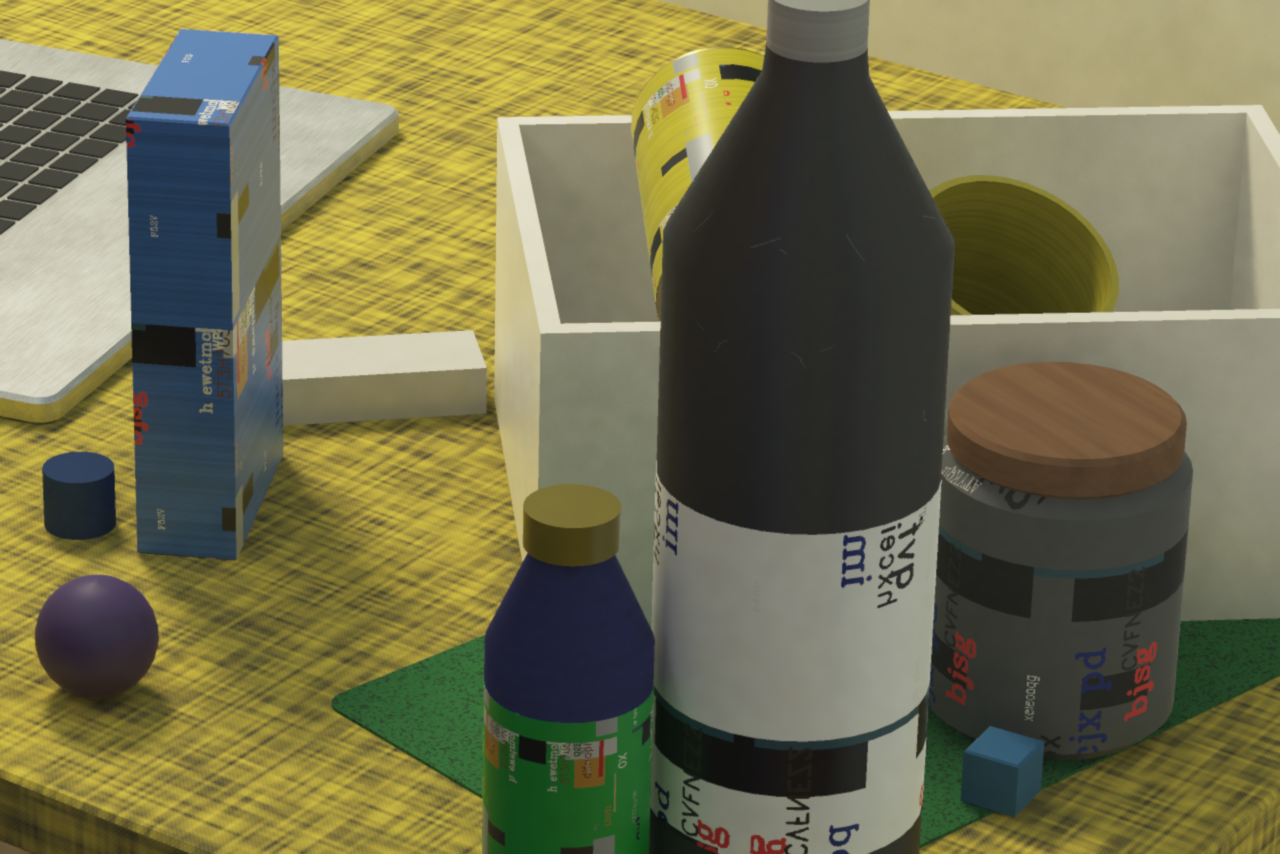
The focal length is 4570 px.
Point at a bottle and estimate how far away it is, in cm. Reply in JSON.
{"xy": [568, 689], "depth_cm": 139.3}
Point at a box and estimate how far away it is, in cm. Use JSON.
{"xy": [206, 292], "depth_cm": 163.8}
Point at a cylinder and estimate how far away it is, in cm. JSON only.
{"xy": [79, 495], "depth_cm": 168.8}
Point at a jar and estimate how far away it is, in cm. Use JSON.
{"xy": [1060, 557], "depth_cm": 152.2}
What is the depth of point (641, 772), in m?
1.421
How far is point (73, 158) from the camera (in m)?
1.995
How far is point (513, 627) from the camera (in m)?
1.398
